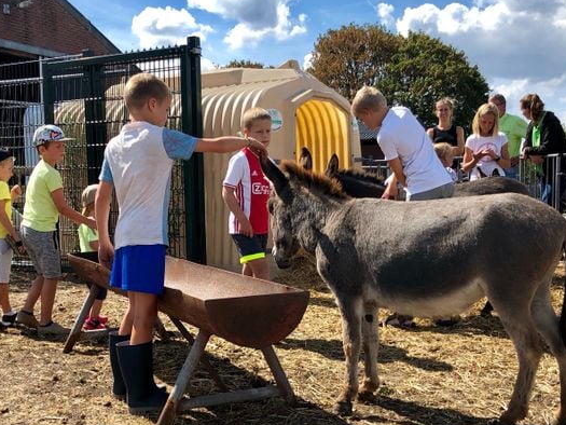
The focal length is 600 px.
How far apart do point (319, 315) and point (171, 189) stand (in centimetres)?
267

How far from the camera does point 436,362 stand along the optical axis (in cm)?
484

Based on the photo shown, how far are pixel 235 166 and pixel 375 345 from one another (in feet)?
6.33

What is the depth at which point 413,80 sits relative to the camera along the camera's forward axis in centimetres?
4116

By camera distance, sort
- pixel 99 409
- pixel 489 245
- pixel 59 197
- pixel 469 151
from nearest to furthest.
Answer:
1. pixel 489 245
2. pixel 99 409
3. pixel 59 197
4. pixel 469 151

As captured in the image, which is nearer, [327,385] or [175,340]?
[327,385]

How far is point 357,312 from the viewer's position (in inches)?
153

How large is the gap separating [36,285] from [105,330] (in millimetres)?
1024

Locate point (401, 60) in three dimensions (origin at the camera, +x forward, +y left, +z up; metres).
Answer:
(41.25, -8.03, 10.26)

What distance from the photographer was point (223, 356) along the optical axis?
503cm

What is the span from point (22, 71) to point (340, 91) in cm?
2410

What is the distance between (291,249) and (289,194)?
1.34 ft

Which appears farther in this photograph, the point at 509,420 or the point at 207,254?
the point at 207,254

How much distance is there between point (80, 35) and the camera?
71.3ft

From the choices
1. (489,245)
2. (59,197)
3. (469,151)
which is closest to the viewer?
(489,245)

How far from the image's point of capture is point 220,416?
3852 mm

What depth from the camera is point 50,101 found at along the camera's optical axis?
8.25 meters

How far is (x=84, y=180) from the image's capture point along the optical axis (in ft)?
27.3

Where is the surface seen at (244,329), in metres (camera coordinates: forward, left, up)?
(3.40, 0.22, -0.66)

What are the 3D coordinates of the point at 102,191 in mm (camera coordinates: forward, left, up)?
(3786, 1135, 132)

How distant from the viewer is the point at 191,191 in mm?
7589

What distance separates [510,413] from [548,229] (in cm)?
109

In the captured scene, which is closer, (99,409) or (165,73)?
(99,409)
